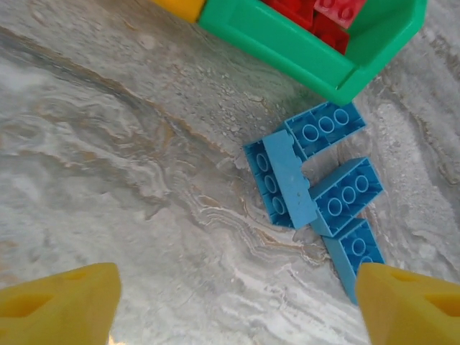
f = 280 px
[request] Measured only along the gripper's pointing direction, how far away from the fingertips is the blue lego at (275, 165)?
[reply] 3.8 in
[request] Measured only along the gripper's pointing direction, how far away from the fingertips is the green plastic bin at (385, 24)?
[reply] 5.6 in
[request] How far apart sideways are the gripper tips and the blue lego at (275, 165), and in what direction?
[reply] right: 1.0 in
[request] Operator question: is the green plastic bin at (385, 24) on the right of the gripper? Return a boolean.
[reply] true
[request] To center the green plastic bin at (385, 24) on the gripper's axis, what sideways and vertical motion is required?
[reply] right: 3.9 in, then up: 3.2 in
